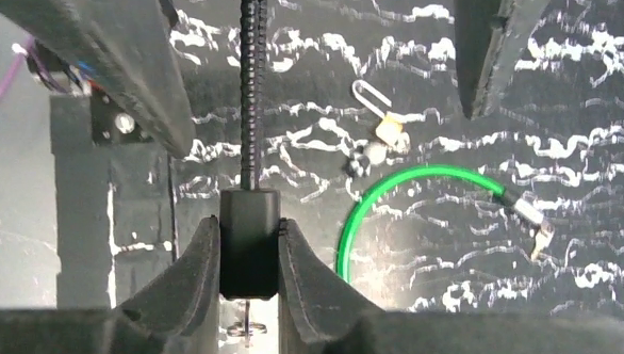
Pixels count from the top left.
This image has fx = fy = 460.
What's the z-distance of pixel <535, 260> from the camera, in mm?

618 mm

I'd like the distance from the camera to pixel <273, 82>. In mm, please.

544 mm

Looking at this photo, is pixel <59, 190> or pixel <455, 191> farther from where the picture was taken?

Pixel <455, 191>

